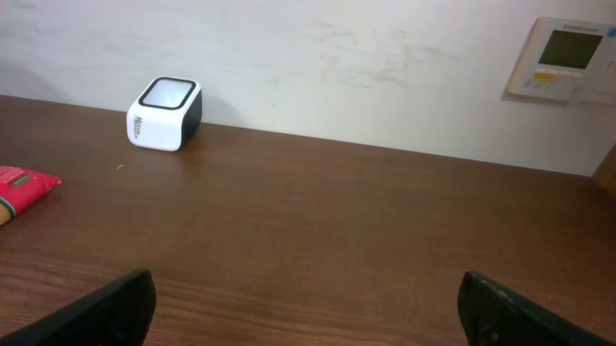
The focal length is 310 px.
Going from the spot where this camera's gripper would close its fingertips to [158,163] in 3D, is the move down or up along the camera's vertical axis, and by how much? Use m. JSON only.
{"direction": "up", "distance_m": 0.047}

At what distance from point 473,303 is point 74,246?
0.362 metres

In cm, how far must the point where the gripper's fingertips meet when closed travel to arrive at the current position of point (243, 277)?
23.0

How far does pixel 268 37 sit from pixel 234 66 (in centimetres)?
8.4

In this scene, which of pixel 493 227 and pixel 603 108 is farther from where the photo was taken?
pixel 603 108

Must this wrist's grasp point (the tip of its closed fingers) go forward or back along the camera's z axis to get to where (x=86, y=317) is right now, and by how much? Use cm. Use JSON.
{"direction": "back", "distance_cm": 2.8}

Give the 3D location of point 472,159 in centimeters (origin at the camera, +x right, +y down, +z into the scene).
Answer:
(34.4, -2.6, 64.2)

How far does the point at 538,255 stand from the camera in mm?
398

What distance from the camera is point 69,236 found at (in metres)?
0.322

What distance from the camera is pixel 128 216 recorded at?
14.22 inches

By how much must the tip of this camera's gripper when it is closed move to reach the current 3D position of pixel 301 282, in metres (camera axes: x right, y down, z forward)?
(-0.003, 0.075, 0.216)

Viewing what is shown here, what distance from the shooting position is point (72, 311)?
0.066 meters

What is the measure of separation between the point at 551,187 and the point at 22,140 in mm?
912

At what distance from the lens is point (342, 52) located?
551 mm

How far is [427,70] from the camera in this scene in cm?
55.8

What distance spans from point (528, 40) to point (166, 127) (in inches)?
24.34

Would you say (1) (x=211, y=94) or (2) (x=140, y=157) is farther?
(1) (x=211, y=94)

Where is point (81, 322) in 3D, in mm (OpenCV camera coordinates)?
(-47, 32, 65)

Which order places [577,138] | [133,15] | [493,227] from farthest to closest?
1. [577,138]
2. [133,15]
3. [493,227]

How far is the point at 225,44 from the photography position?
0.557 meters

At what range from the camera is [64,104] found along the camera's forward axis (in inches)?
24.69

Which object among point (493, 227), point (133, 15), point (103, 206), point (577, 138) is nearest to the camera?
point (103, 206)

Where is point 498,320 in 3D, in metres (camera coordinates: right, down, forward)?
(0.047, 0.037, 0.076)

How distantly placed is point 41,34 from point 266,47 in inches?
16.33

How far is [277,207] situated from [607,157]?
0.677 meters

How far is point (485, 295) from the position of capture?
0.082 m
